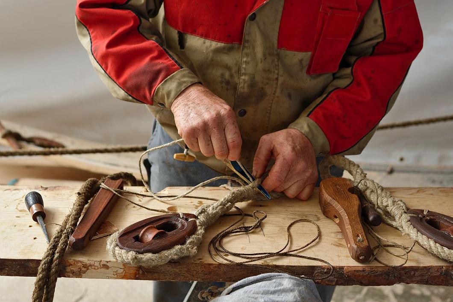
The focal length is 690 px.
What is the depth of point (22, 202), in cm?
112.3
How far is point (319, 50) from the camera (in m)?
1.22
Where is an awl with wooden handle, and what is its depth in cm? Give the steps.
Pixel: (37, 210)
Edges: (30, 192), (48, 242)
Size in the image = √((48 - 30)² + (242 - 192)²) = 53 px
True size ≈ 8.3 cm
Distance = focal length × true size / size in the image = 690 × 8.3 / 53 = 108.1 cm
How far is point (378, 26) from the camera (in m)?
1.22
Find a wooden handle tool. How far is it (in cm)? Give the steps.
Pixel: (345, 215)
Edges: (328, 178), (365, 261)
Size in the image = √((365 - 328)² + (261 - 178)²) = 91 px
True size ≈ 14.1 cm
Distance = focal length × true size / size in the image = 690 × 14.1 / 91 = 106.9 cm
